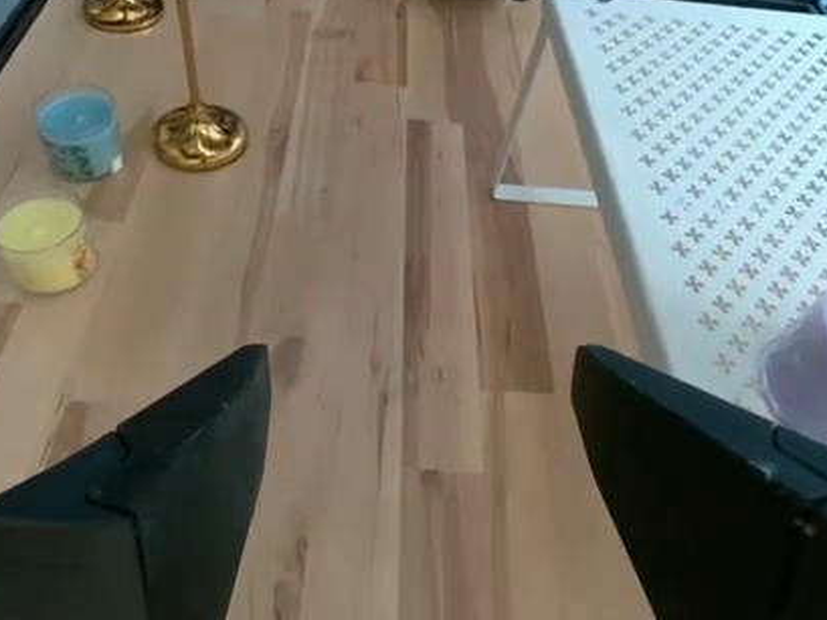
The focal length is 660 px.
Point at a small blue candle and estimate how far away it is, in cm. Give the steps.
Position in the image: (79, 128)
Edges: (70, 91), (89, 178)
Span in pixels = √((89 − 70)² + (178 − 91)²) = 89 px
Physical span ≈ 6.0 cm
Distance = focal length × physical span ÷ span in pixels = 660 × 6.0 ÷ 89 = 44.5 cm
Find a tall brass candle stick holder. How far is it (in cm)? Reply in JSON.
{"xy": [201, 132], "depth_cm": 45.9}
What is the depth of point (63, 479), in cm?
6.3
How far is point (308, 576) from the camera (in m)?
0.30
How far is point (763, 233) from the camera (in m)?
0.25
